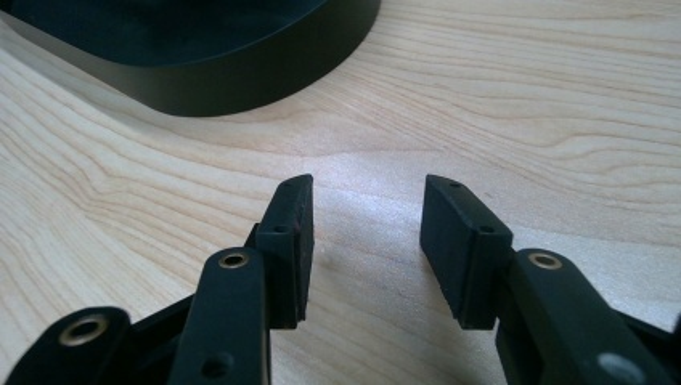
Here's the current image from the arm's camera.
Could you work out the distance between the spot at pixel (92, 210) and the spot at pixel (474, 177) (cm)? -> about 15.2 centimeters
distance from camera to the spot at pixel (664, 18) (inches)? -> about 5.5 inches
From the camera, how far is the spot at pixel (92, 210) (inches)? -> about 5.7 inches
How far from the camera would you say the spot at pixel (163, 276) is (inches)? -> about 4.8 inches
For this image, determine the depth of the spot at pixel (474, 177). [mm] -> about 120 millimeters
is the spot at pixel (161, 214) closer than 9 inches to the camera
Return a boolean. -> true
